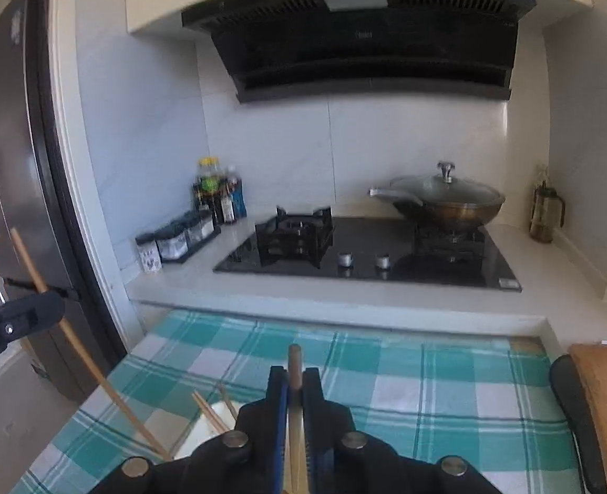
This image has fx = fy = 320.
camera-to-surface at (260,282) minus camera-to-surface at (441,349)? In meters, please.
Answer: 0.189
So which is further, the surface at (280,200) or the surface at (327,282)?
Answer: surface at (280,200)
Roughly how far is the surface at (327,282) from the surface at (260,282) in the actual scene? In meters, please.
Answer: 0.155
